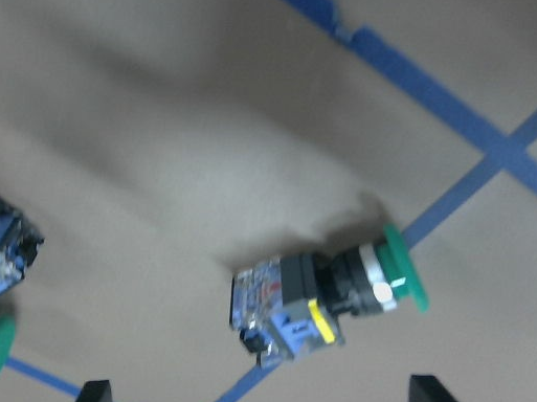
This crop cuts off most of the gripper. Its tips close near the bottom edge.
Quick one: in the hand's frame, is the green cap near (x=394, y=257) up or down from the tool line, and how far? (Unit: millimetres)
up: 37

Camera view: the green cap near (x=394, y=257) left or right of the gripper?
right

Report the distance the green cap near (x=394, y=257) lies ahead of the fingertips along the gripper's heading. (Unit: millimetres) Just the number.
36

